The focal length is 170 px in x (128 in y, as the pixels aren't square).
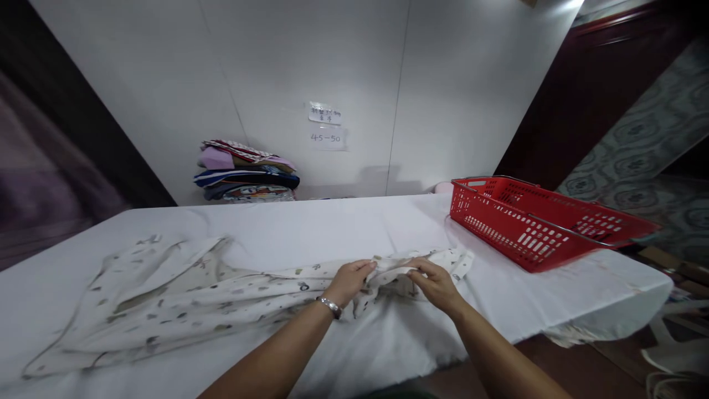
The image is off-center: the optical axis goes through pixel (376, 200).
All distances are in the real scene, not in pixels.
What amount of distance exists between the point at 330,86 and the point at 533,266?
5.011 ft

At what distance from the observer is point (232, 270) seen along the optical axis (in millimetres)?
455

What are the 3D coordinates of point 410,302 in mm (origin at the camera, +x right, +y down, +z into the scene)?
(82, 325, 411)

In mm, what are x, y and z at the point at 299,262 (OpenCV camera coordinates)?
(-218, 238, 491)

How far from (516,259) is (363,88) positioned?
145.9 centimetres

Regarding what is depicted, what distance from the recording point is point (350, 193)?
1613mm

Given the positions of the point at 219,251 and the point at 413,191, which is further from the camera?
the point at 413,191

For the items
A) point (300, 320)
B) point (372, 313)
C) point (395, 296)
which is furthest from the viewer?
point (395, 296)

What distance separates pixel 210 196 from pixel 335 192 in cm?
82.4

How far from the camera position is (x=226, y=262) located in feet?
1.61

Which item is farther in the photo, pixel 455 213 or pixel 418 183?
pixel 418 183

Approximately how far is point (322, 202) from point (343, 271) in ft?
1.94

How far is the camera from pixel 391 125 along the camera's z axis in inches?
52.63

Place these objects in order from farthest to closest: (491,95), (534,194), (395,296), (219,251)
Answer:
1. (491,95)
2. (534,194)
3. (219,251)
4. (395,296)

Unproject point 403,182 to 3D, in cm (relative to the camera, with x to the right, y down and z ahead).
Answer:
(28.3, -23.9, 179.3)

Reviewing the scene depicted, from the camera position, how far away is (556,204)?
655 mm

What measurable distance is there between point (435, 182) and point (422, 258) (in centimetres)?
174.8

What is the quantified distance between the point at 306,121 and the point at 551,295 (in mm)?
1518

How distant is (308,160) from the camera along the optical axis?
1.25 metres

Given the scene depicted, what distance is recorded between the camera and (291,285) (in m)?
0.39

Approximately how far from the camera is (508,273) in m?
0.53

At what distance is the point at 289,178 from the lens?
999 millimetres

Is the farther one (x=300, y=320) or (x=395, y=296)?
(x=395, y=296)
